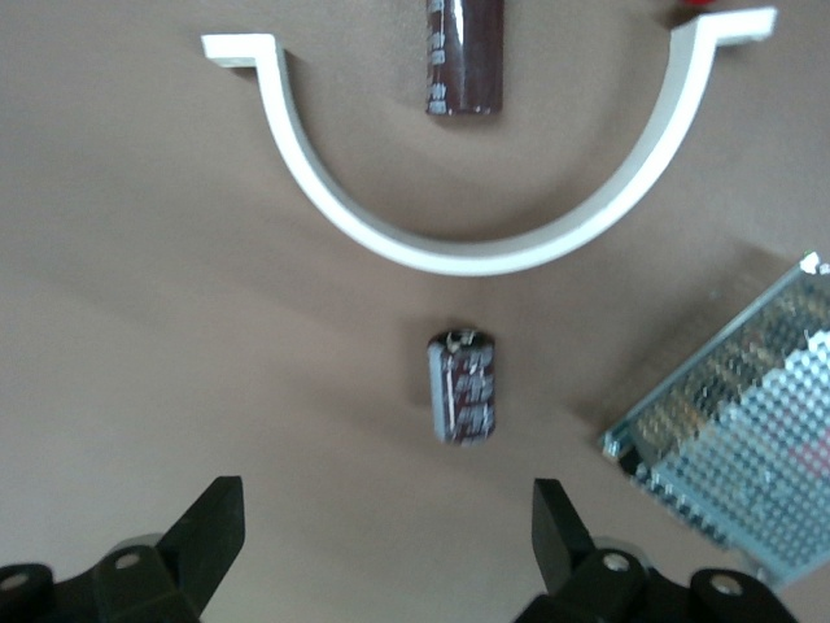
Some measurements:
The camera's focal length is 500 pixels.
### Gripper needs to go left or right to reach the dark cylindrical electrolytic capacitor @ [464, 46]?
right

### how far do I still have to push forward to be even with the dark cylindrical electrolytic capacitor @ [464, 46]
0.025 metres

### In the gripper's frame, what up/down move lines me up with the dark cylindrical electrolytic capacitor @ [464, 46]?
0.156 metres up

